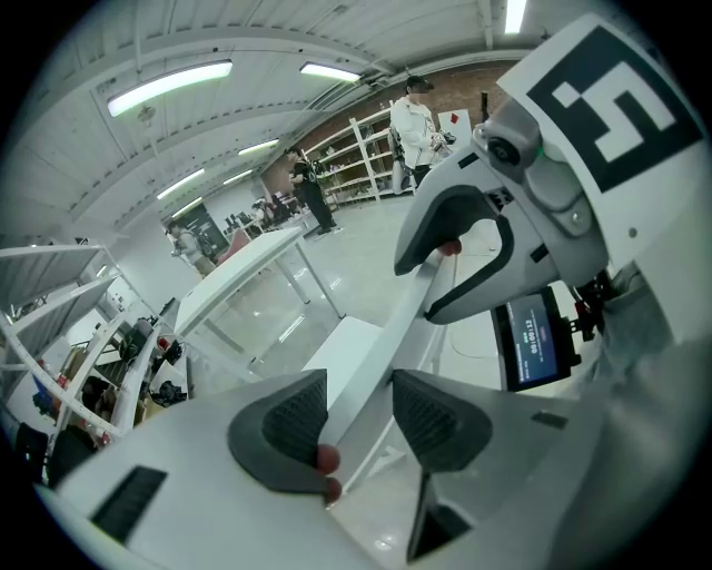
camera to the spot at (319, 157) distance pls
440.6 cm or so.
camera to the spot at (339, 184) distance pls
431.6 cm or so.
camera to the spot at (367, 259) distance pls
191.8 cm or so.
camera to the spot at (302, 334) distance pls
136.7 cm or so.
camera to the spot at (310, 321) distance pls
145.5 cm or so.
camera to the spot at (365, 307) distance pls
136.1 cm or so.
